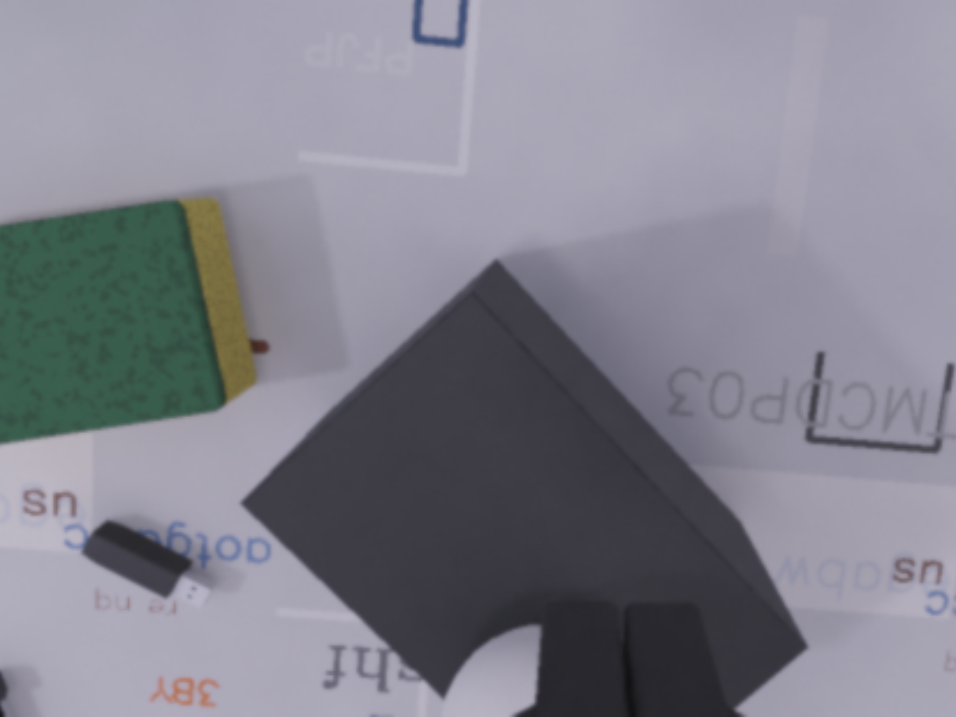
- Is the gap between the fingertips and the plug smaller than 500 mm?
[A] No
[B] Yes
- [B] Yes
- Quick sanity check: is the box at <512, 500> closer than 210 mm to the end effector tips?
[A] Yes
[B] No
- [A] Yes
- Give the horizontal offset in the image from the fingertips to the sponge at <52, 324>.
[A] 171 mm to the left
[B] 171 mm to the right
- [A] 171 mm to the left
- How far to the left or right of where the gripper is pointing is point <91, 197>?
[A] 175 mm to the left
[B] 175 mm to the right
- [A] 175 mm to the left
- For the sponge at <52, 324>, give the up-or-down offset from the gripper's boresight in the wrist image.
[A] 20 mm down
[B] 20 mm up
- [B] 20 mm up
